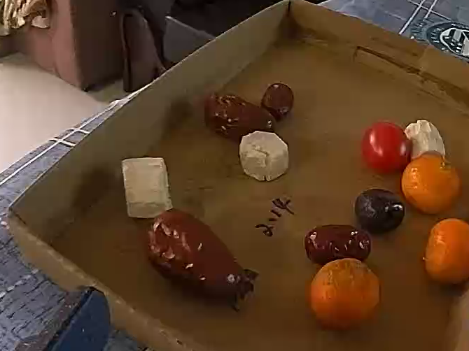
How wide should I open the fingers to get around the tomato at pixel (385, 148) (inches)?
About 1.2 in
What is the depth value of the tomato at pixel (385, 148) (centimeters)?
About 25.4 cm
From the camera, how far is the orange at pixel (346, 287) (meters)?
About 0.174 m
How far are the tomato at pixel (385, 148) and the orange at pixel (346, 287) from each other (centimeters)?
About 10.6 cm
